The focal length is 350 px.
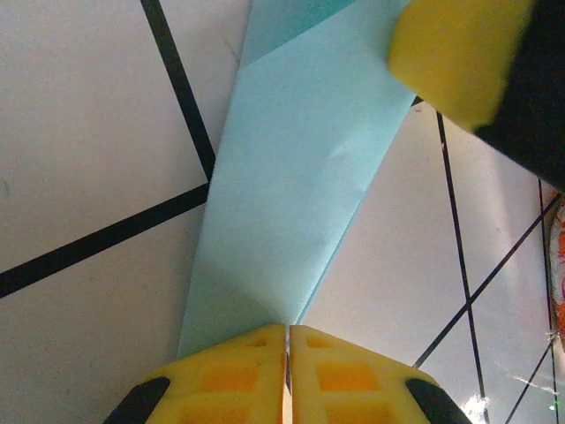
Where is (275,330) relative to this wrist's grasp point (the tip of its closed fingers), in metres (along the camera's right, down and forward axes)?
(-0.003, -0.006, -0.009)

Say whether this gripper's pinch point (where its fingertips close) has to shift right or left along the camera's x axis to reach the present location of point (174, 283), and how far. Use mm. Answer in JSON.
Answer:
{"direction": "left", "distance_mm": 25}

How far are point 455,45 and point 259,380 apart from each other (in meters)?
0.069

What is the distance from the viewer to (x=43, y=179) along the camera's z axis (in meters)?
0.062

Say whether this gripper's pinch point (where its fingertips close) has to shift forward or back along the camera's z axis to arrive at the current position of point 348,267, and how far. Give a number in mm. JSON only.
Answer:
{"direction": "forward", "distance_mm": 18}

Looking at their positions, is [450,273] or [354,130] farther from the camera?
[450,273]

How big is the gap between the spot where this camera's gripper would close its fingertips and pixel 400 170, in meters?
0.072

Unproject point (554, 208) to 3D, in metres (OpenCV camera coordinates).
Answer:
(0.181, -0.003, 0.229)

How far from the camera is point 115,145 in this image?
2.70 inches

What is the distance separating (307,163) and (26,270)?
0.062m

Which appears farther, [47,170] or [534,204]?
[534,204]

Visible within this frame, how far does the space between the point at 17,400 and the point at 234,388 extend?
3.9cm

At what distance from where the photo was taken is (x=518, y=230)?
19.6cm

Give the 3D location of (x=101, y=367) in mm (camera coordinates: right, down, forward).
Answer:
(-36, 31, 70)

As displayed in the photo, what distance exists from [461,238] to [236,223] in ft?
0.384

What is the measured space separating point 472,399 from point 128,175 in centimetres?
19.6

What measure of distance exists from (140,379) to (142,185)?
0.137 ft

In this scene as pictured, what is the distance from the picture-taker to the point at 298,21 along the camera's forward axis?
84mm

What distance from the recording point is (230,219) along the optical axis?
0.274 ft

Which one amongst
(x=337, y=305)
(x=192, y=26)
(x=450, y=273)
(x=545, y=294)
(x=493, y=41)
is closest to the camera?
(x=493, y=41)

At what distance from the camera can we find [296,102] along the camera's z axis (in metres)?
0.085

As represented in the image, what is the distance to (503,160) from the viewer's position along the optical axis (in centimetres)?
17.7

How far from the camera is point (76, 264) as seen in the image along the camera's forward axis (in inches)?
2.60

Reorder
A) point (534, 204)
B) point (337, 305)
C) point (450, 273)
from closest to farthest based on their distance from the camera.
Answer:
point (337, 305) → point (450, 273) → point (534, 204)

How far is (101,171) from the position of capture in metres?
0.067

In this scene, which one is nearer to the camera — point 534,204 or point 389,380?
point 389,380

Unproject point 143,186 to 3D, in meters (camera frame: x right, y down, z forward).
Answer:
(-0.029, -0.006, 0.072)
